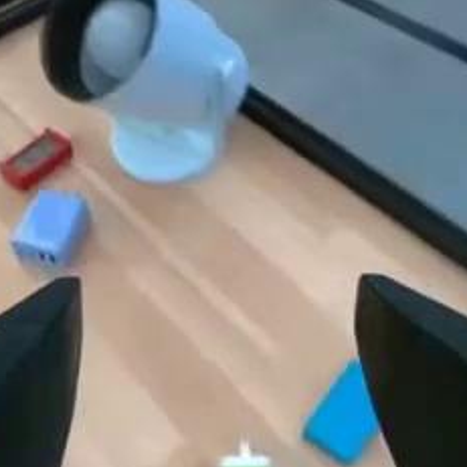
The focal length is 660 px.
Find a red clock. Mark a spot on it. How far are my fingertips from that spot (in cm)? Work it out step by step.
Where the fingertips would meet: at (229, 308), depth ≈ 10.9 cm
Red clock: at (49, 150), depth ≈ 59.9 cm
Ahead = object depth − fingertip depth = 59.9 − 10.9 = 49.0 cm
Right of the fingertips ≈ -11.6 cm
Down from the fingertips ≈ -6.0 cm
Total distance = √(ahead² + right² + down²) = √(49.0² + (-11.6)² + (-6.0)²) = 50.7 cm
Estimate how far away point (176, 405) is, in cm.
44.8
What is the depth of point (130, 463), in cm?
42.6
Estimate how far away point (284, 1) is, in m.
2.21
